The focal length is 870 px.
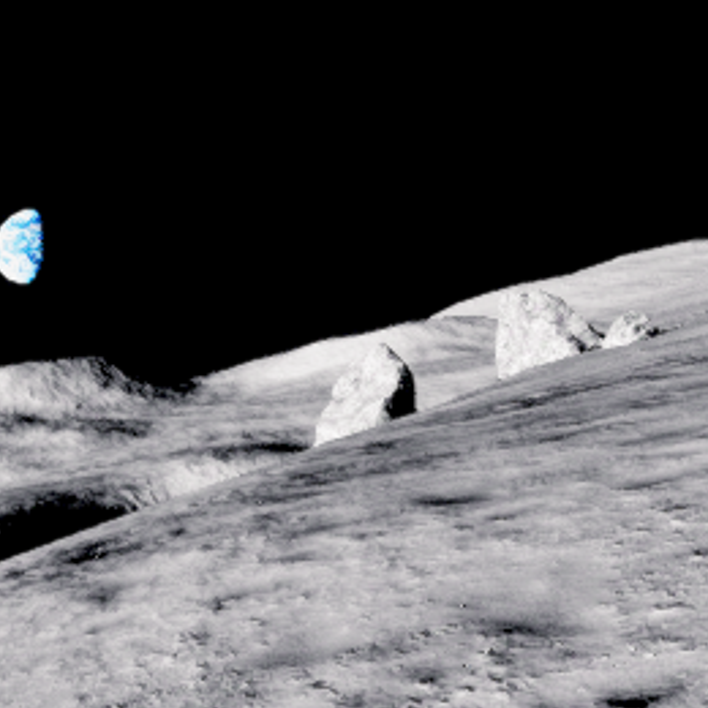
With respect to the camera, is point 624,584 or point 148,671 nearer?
point 624,584

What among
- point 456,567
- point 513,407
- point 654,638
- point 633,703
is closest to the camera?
point 633,703

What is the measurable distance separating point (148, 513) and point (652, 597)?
1554 centimetres

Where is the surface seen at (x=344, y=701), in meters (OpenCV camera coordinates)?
(-0.08, 2.04, 5.51)

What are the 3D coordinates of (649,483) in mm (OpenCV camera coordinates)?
(2705, 1155, 8511)

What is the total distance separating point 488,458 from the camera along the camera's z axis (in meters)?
12.3

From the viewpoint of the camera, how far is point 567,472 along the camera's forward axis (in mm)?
9944

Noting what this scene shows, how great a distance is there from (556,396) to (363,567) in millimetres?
11112

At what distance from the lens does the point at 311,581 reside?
833cm

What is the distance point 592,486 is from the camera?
9016mm

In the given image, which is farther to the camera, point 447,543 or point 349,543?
point 349,543

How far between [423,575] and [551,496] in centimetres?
206

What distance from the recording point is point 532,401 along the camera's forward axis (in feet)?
62.3

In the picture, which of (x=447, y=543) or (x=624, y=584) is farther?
(x=447, y=543)

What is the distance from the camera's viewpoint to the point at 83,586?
37.3ft

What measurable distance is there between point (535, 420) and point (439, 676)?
10134 millimetres

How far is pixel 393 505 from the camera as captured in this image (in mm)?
10771

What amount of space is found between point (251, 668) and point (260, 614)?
4.18 ft

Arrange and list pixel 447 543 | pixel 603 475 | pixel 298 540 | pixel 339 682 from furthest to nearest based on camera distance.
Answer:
pixel 298 540 > pixel 603 475 > pixel 447 543 > pixel 339 682

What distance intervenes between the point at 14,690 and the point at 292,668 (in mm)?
2849

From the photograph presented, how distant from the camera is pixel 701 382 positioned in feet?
46.8

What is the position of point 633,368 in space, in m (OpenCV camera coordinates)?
(6.06, 0.24, 19.85)

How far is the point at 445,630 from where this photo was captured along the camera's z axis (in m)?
6.19
